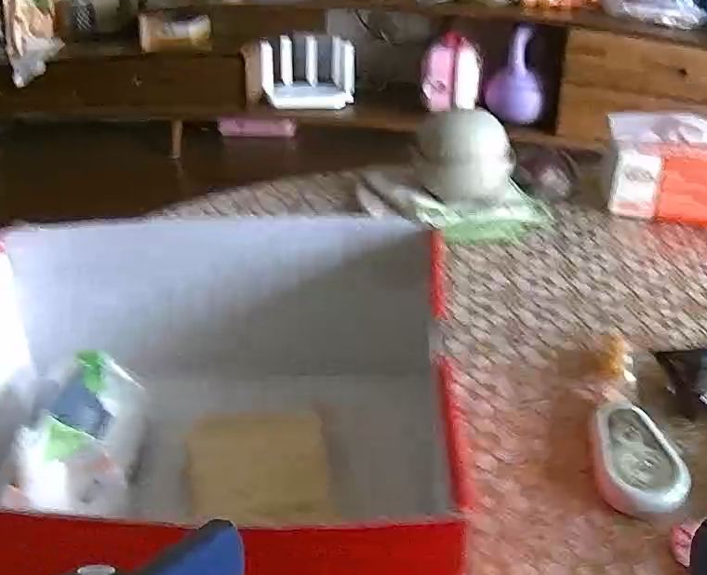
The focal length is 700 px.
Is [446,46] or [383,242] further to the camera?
[446,46]

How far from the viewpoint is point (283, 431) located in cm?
37.3

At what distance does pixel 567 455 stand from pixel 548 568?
0.08 m

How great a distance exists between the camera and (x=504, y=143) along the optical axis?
0.62 m

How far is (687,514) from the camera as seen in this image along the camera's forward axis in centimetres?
33.8

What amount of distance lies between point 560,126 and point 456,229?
1.26m

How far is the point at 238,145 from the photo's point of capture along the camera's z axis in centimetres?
215.1

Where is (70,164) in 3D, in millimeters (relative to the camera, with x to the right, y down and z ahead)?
(-935, -413, 2135)

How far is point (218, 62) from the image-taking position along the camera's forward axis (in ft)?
6.17

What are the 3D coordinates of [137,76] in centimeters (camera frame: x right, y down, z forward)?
(-65.7, -63.0, 195.3)

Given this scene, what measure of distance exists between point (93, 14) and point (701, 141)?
2141 mm

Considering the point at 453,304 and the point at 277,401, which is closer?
the point at 277,401

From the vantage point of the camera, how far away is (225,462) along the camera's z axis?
354 mm

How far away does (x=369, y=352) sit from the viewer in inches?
17.22

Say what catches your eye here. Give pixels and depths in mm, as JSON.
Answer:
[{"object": "grey-green helmet-like dome", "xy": [467, 153], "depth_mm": 608}, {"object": "white-green packet", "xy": [81, 434], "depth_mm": 348}, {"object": "black packet", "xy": [704, 372], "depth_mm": 403}, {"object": "pale green oval case", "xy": [639, 461], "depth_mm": 357}, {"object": "wooden TV stand", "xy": [646, 70], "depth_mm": 1588}, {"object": "orange-white carton", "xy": [676, 172], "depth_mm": 605}]

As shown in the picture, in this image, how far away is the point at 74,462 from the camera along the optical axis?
0.34 meters

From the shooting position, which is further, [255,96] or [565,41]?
[255,96]

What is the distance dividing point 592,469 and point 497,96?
1.56 meters
